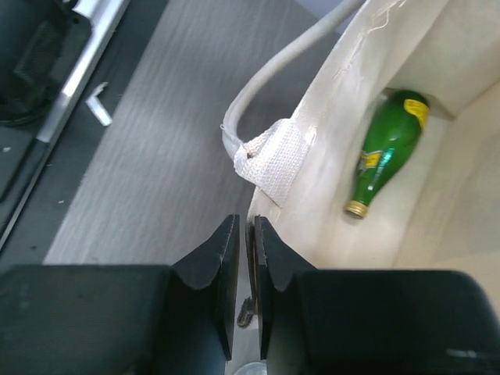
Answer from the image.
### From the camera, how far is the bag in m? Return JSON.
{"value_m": 0.411}

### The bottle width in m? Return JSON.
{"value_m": 0.059}

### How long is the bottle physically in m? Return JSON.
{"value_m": 0.191}

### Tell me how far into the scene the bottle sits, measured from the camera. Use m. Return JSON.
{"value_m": 0.399}

